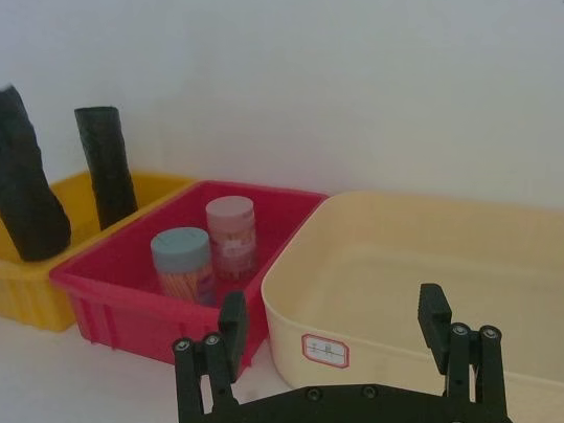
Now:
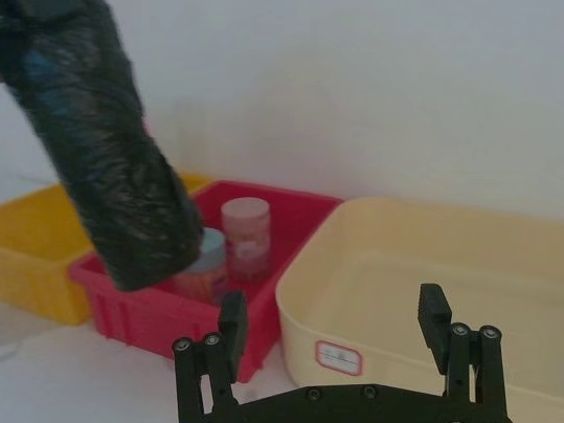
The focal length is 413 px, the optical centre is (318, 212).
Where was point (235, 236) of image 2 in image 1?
[221, 235]
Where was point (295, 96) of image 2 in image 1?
[276, 93]
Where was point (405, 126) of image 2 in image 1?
[387, 119]
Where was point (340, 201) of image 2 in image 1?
[326, 196]
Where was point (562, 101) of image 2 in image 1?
[539, 89]
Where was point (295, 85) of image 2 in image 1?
[276, 81]
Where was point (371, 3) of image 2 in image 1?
out of view
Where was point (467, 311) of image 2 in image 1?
[454, 300]
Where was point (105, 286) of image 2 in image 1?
[88, 289]
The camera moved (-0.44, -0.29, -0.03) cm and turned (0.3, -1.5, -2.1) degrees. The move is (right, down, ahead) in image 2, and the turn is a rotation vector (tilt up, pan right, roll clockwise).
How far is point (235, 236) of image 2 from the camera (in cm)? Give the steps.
In image 1: (221, 235)
Lens distortion: small
Without the rotation = (221, 235) rotated by (-0.3, 1.5, 2.1) degrees = (232, 234)
Disparity in x = 232 - 235 = -3 px, too small to triangulate
Depth ≈ 41.8 cm
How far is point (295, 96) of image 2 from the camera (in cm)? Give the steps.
In image 1: (276, 93)
Lens distortion: small
Without the rotation = (276, 93) rotated by (-0.3, 1.5, 2.1) degrees = (291, 94)
Disparity in x = 291 - 295 = -4 px, too small to triangulate
Depth ≈ 48.4 cm
